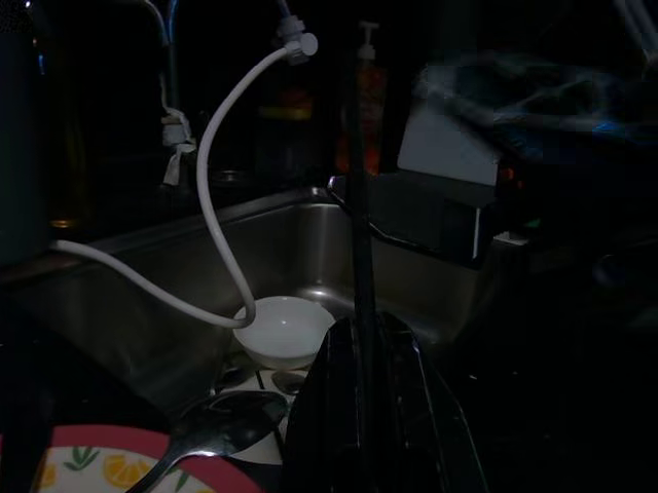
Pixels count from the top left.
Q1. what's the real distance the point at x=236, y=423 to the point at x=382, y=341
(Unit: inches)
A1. About 5.6 inches apart.

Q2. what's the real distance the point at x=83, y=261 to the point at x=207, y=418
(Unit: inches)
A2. About 11.1 inches apart.

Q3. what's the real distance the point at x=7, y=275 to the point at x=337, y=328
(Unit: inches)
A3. About 15.0 inches apart.

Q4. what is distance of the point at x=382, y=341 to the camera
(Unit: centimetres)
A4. The depth is 8.9 centimetres.

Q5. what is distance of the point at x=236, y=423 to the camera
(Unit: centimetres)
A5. The camera is 20.1 centimetres from the point at x=236, y=423.

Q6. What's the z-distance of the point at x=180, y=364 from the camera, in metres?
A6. Close to 0.515 metres.

